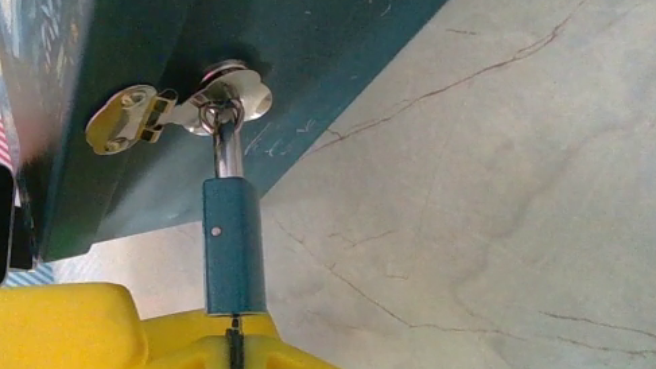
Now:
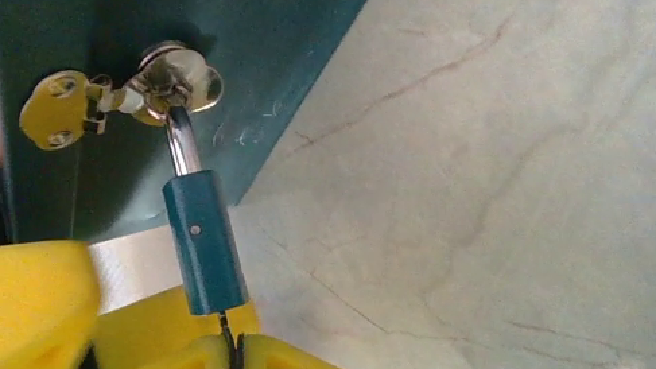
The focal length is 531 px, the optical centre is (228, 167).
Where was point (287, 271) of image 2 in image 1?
[304, 267]
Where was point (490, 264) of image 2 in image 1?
[529, 257]
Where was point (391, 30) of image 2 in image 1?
[439, 30]
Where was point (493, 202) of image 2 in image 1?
[536, 196]
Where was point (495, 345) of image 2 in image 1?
[527, 336]
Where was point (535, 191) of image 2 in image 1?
[581, 186]
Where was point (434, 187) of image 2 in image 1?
[473, 182]
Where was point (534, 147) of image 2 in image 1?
[583, 143]
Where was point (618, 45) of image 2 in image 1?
out of view
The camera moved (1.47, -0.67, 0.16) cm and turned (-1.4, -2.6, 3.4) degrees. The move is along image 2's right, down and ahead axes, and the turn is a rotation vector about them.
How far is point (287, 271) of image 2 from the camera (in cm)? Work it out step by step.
Match in image 1: (304, 267)
Lens distortion: small
Without the rotation = (304, 267) rotated by (1.4, 2.6, -3.4) degrees = (334, 249)
Shift in x = 334 − 287 = 47 px
Pixels from centre = 334 − 228 = 106 px
Depth = (focal length × move right − pixels from centre × move ahead) / shift = (531 × 1.47 − 106 × 0.16) / 47 = (780.57 − 16.96) / 47 = 763.61 / 47 = 16.2 cm
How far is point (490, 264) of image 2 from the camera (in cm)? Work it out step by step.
Match in image 1: (529, 257)
Lens distortion: small
Without the rotation = (529, 257) rotated by (1.4, 2.6, -3.4) degrees = (565, 227)
Shift in x = 565 − 490 = 75 px
Pixels from centre = 565 − 228 = 337 px
Depth = (focal length × move right − pixels from centre × move ahead) / shift = (531 × 1.47 − 337 × 0.16) / 75 = (780.57 − 53.92) / 75 = 726.65 / 75 = 9.7 cm
